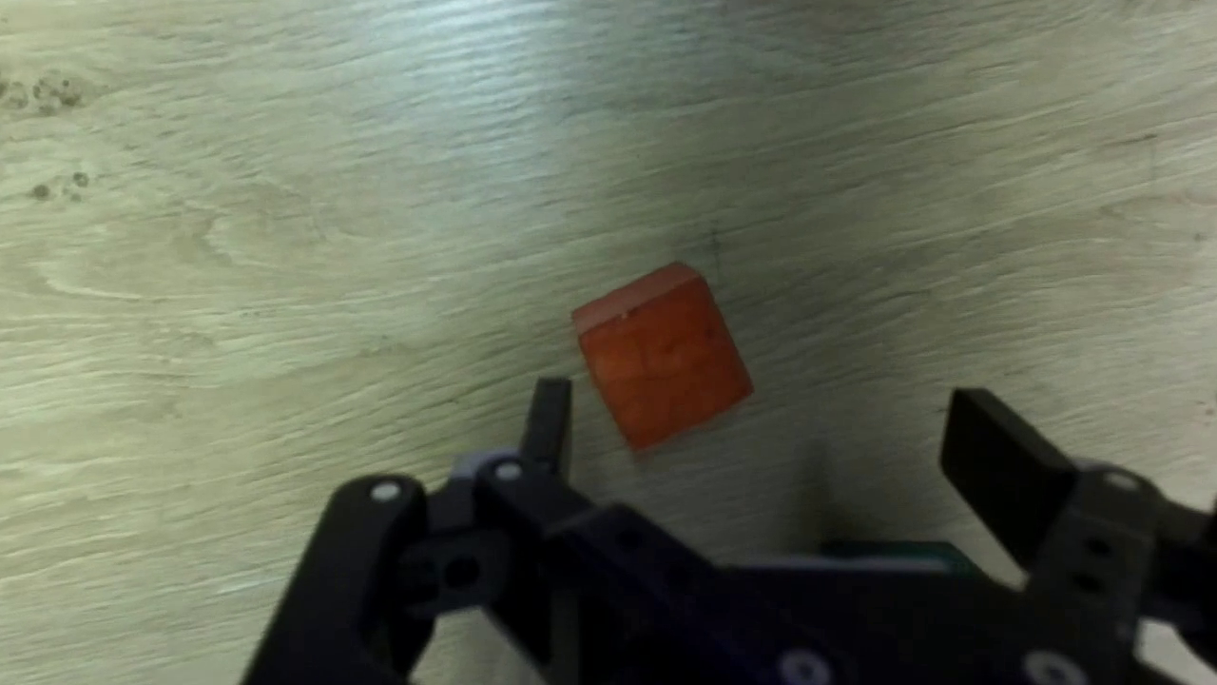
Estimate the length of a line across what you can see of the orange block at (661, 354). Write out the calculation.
Real span: about 4.0 cm
Edges: (596, 384), (725, 325)
Span in the image = sqrt((725 - 596)^2 + (384 - 325)^2) = 142 px
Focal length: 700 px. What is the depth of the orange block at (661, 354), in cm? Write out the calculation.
Depth = focal length * real span / span in the image = 700 * 4.0 / 142 = 19.7 cm
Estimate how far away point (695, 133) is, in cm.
22.2
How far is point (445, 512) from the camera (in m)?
0.113
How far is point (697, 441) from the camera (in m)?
0.241
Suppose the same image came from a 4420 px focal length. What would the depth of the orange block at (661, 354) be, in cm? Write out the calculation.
Depth = focal length * real span / span in the image = 4420 * 4.0 / 142 = 124.5 cm
